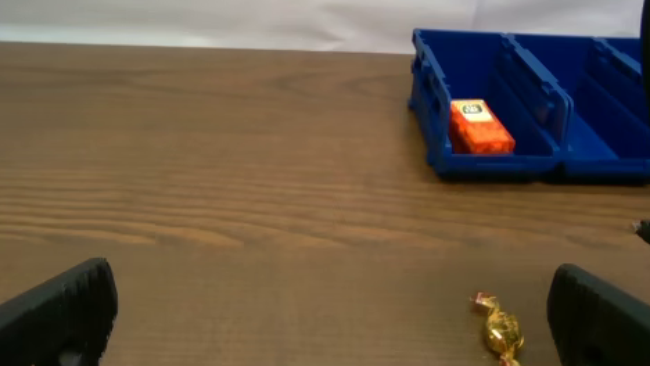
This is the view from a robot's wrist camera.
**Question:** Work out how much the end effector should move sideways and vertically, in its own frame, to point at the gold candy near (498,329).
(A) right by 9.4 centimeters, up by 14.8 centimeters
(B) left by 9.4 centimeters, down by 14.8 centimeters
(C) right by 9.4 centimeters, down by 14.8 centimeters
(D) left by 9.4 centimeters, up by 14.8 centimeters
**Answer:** (C) right by 9.4 centimeters, down by 14.8 centimeters

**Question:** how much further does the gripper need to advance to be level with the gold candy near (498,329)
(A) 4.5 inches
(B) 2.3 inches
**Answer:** (A) 4.5 inches

